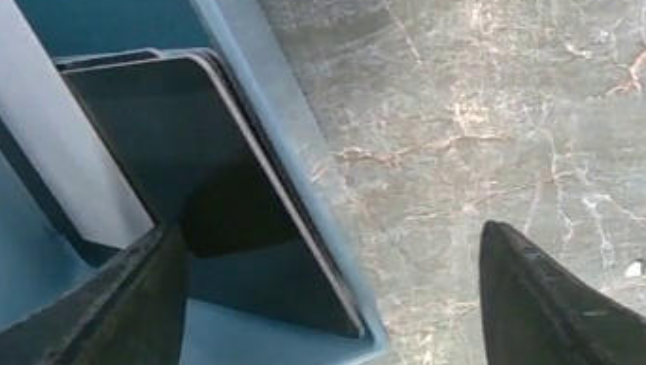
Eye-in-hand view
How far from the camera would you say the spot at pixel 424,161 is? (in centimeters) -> 20.3
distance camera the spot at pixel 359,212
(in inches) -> 8.2
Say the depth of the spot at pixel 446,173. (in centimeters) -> 20.5
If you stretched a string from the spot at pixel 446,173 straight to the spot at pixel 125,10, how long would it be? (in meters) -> 0.087
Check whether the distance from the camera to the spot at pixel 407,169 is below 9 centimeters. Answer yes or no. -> No
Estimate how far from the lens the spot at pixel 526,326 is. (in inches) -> 4.3
